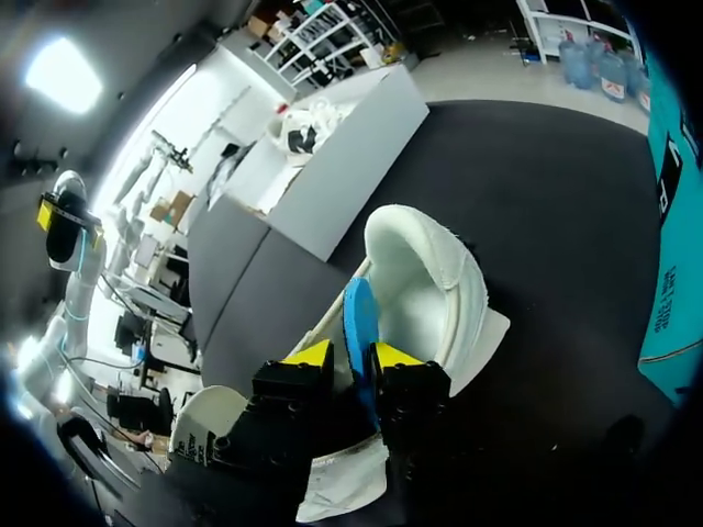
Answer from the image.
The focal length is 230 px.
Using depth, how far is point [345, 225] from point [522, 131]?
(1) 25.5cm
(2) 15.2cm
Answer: 1
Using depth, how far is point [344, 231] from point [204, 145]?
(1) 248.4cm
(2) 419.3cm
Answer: 2
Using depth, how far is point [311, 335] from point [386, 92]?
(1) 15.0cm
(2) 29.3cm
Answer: 2
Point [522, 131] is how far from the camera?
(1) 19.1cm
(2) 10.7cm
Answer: 1
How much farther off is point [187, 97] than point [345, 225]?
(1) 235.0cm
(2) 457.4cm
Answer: 1
